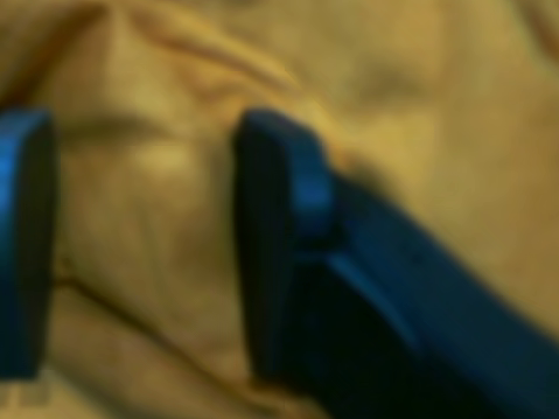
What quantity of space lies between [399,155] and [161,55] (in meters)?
0.044

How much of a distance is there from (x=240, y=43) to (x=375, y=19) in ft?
0.074

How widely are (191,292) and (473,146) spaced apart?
0.051 m

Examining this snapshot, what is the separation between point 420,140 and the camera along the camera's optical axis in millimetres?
111

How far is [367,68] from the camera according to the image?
11.2cm

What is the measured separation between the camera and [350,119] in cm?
11.5

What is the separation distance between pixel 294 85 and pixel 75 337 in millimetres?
60

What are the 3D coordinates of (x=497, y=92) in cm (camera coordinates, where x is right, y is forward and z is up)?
(3.2, 10.8, 1.8)

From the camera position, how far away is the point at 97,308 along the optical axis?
0.115 m

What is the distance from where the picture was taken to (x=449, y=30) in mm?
109

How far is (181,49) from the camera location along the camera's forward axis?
4.49 inches

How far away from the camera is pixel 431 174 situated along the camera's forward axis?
0.110 m

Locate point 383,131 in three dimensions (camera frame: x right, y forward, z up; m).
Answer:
(0.016, 0.114, 0.013)

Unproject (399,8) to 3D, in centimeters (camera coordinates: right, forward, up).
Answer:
(1.9, 11.0, 3.3)

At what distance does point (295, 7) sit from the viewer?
0.112m

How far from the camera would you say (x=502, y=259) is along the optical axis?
0.109 meters
